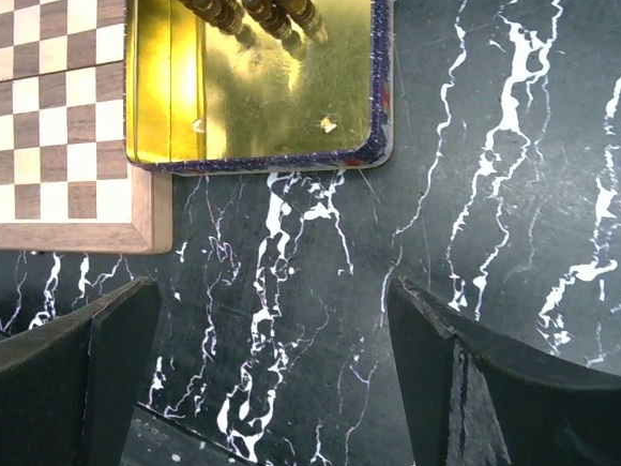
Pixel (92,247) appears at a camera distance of 35.6 centimetres.
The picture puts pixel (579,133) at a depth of 26.5 centimetres.
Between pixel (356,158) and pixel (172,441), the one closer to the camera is pixel (356,158).
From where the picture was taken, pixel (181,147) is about 33.8 centimetres away.
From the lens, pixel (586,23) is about 26.4 centimetres away.
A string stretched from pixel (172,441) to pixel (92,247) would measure 16.7 centimetres.
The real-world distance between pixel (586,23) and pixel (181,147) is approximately 26.6 centimetres.
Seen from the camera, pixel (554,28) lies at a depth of 26.9 centimetres.
